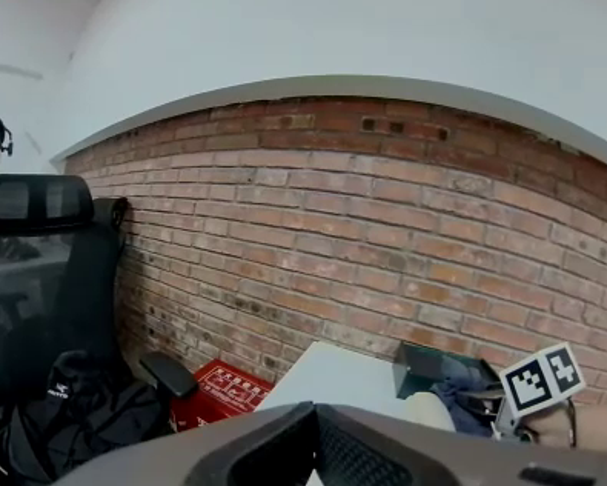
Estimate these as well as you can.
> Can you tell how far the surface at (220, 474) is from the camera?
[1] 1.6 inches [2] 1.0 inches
1
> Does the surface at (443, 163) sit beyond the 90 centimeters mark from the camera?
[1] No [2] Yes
1
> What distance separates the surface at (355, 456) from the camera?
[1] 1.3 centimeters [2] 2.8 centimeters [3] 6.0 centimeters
3
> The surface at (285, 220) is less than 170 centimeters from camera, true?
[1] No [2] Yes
2
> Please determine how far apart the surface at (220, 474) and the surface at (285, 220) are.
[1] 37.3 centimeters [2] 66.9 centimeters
2
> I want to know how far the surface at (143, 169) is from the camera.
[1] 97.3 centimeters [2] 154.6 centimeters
1
